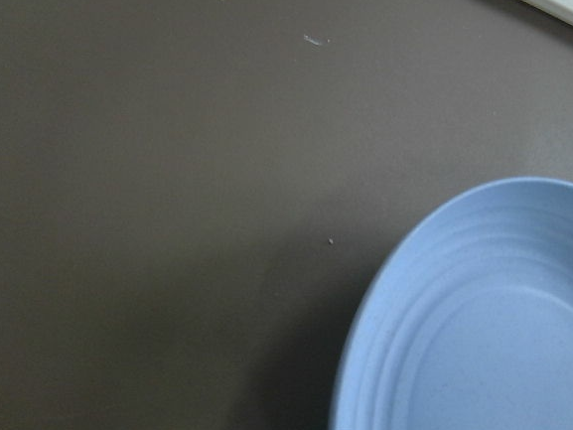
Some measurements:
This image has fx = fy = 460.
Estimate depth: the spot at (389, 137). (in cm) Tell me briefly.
Estimated at 24.6 cm.
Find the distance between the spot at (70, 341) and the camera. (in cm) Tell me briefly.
The spot at (70, 341) sits about 17.8 cm away.
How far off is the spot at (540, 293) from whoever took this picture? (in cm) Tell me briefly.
About 21.9 cm.
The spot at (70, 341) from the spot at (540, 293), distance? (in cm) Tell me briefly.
Best guess: 20.9 cm.
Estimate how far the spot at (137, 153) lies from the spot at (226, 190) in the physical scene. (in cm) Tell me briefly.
roughly 4.3 cm
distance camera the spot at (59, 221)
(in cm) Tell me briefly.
Estimated at 19.1 cm.
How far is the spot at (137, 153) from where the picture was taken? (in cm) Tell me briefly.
It's roughly 20.8 cm from the lens.
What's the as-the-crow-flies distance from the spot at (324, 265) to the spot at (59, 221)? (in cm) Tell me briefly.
The distance is about 11.5 cm.
